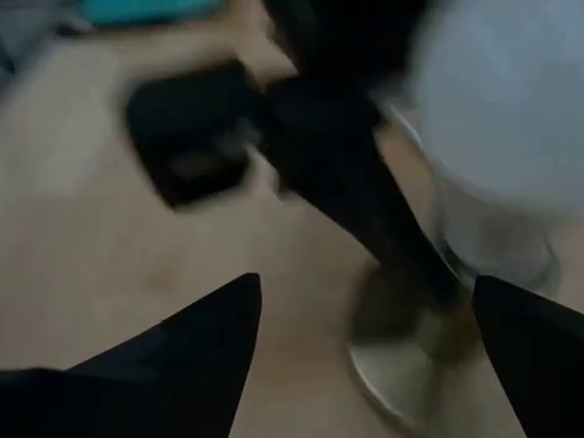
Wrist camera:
Prompt: Now find how far the point at (313,129) is from the point at (72,138). In cm, please. Just the number.
Response: 27.1

Prompt: Now find how far the point at (83,229) is from the point at (576,37). In cm, please. Just the number.
Response: 27.1

Prompt: Now find how far the point at (335,125) is from the point at (501,352). In cm, please. Just the number.
Response: 8.1

Prompt: How far away from the viewer does the point at (335,125) sit in cm? Just the number.
Response: 12.8

Prompt: Does the point at (540,383) sit beyond the 10 centimeters mark from the camera?
Response: no

